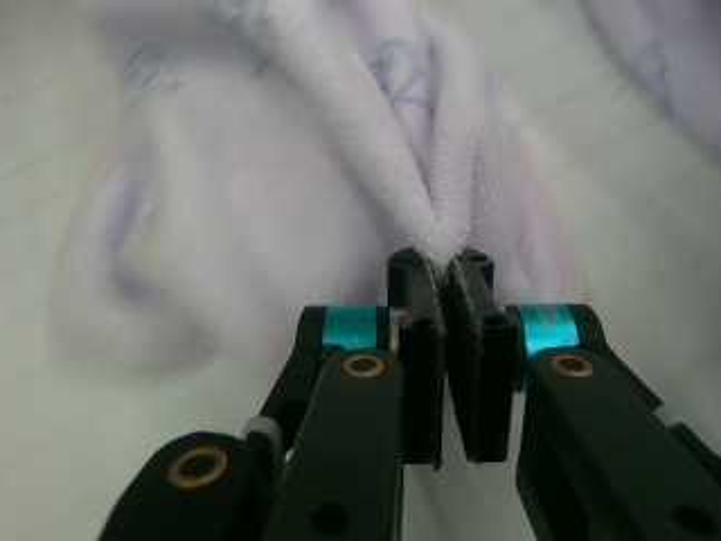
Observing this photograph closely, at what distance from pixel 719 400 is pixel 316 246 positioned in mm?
94

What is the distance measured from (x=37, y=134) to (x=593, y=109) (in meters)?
0.186

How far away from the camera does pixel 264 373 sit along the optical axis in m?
0.118

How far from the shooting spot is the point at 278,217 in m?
0.125

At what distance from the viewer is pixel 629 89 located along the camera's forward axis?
0.138m

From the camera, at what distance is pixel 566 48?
0.489 feet

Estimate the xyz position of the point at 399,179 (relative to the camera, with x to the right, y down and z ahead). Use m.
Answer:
(0.009, -0.021, 0.115)

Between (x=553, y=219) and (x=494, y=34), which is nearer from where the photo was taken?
(x=553, y=219)

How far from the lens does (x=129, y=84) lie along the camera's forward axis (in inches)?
7.06

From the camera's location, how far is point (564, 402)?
0.061 m

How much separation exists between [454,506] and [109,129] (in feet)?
0.528

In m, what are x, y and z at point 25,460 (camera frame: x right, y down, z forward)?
(-0.082, 0.047, 0.123)

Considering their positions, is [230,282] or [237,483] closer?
[237,483]

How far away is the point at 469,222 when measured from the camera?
0.358 ft

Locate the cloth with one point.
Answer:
(404, 145)

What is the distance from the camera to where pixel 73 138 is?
0.174m

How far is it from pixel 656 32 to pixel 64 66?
211mm
